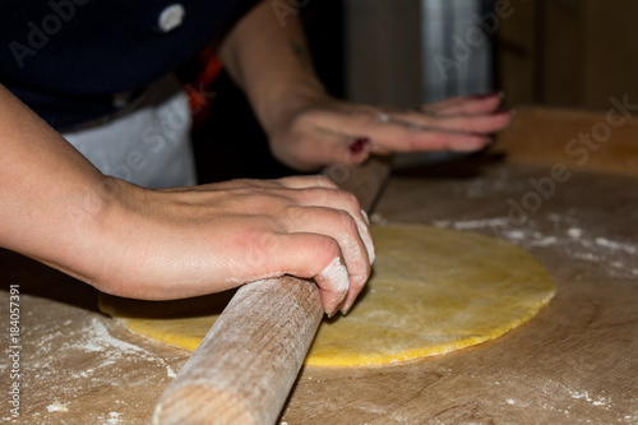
**I want to know how far the yellow pasta dough at [391, 303] is from the camera. I need it in mm. Leave out the unit.**
732

**What is the distance between the camera and the spot at [3, 315]? I need it in mm. Leave out the unit.**
733

**Now determine: the spot at [493, 268] or the spot at [551, 357], which is farther from the camera?**
spot at [493, 268]

**Compute the norm of the vector from the yellow pasta dough at [391, 303] to the spot at [369, 347]. I need it in mm. Leave out the unit.**
65

**Range to the spot at [369, 347]? I need it in mm. Leave out the unit.**
674

**In three-dimensional space, how far apart are the spot at [551, 357] and the spot at [3, 315]? I need it in mm. Leave out the unit.**
349

